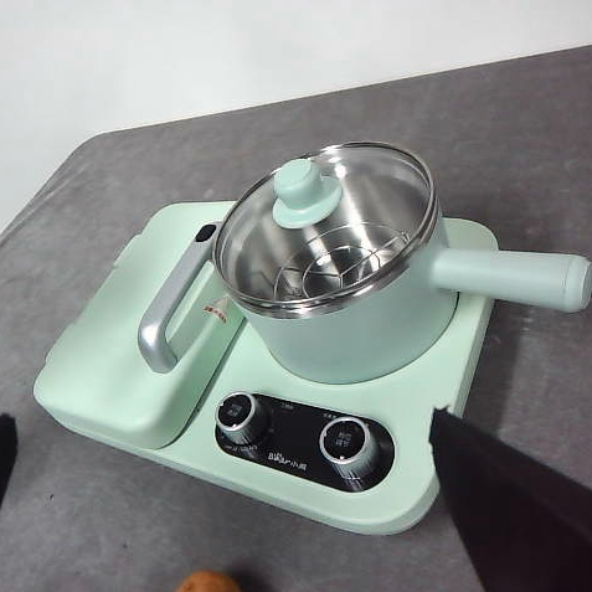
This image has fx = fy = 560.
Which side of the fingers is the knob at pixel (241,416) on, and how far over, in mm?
It comes to 13 millimeters right.
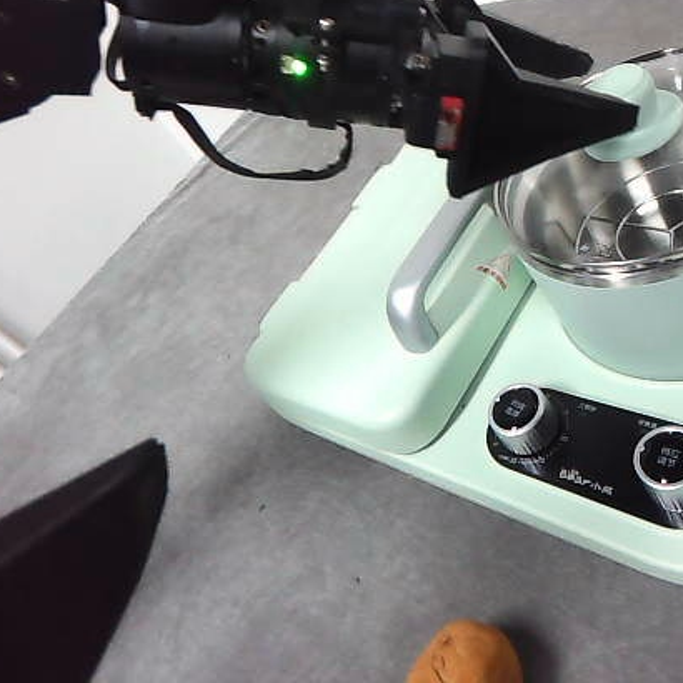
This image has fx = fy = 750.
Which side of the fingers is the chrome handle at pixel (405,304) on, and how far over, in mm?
It comes to 21 millimeters left.
